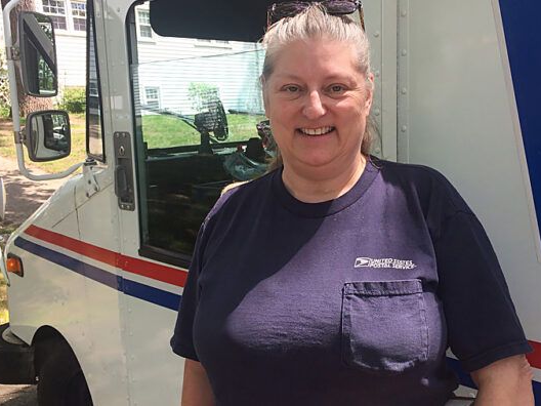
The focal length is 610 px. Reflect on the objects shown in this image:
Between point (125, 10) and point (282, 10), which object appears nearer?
point (282, 10)

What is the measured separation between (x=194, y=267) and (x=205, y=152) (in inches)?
35.6

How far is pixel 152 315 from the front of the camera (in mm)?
2332

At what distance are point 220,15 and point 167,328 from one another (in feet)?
3.84

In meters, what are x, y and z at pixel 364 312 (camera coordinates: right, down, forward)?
(0.19, 0.22, 1.20)

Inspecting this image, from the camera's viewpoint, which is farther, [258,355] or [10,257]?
[10,257]

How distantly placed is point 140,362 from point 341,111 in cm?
154

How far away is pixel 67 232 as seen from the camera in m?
2.79

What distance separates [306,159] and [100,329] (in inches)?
64.9

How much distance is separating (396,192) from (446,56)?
14.3 inches

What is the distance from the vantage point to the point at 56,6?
15.1 meters

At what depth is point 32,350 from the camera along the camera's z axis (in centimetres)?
329

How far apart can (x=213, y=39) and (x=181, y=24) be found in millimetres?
126

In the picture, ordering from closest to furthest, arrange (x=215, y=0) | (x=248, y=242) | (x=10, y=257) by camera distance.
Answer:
(x=248, y=242) < (x=215, y=0) < (x=10, y=257)

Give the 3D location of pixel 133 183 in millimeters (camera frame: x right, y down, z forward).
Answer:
(-529, -77, 2382)

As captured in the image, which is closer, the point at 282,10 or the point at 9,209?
the point at 282,10

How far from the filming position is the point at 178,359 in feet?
7.32

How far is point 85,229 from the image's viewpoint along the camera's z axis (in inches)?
104

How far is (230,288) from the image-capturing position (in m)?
1.38

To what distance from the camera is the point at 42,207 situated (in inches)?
120

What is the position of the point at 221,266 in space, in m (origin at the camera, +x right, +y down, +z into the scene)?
(-0.11, 0.15, 1.44)

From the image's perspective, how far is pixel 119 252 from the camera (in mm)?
2472

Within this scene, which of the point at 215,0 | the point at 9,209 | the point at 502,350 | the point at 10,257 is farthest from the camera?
the point at 9,209
